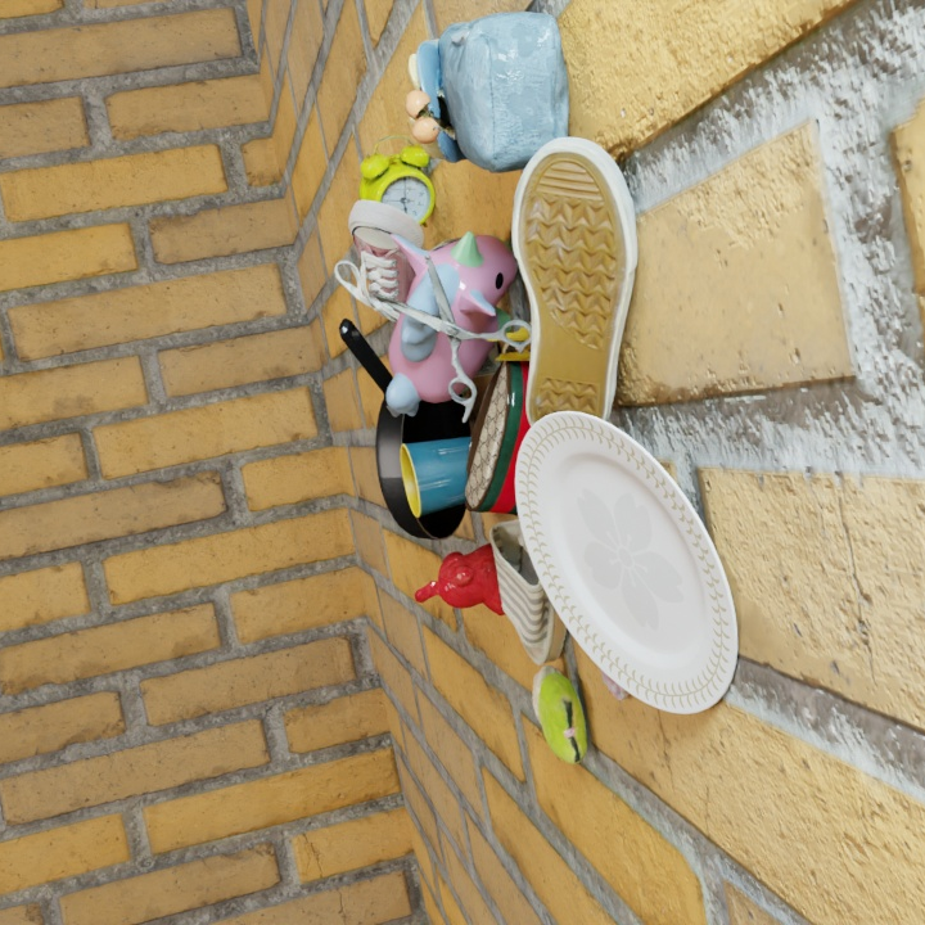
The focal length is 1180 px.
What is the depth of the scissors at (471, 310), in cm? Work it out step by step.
Opposite edges: (467, 232), (454, 400)
Real size across the line of sight ~ 14.6 cm
Size in the image = sqrt((467 - 454)**2 + (400 - 232)**2) = 169 px
Depth = focal length * real size / size in the image = 1180 * 14.6 / 169 = 101.9 cm
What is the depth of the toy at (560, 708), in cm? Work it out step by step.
Opposite edges: (543, 666), (579, 762)
Real size across the line of sight ~ 10.7 cm
Size in the image = sqrt((579 - 543)**2 + (762 - 666)**2) = 103 px
Depth = focal length * real size / size in the image = 1180 * 10.7 / 103 = 122.6 cm
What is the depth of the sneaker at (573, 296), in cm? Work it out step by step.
Opposite edges: (571, 137), (584, 413)
Real size across the line of sight ~ 20.2 cm
Size in the image = sqrt((584 - 571)**2 + (413 - 137)**2) = 276 px
Depth = focal length * real size / size in the image = 1180 * 20.2 / 276 = 86.4 cm
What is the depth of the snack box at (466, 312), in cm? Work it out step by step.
Opposite edges: (442, 246), (476, 373)
Real size across the line of sight ~ 14.4 cm
Size in the image = sqrt((476 - 442)**2 + (373 - 246)**2) = 131 px
Depth = focal length * real size / size in the image = 1180 * 14.4 / 131 = 129.7 cm
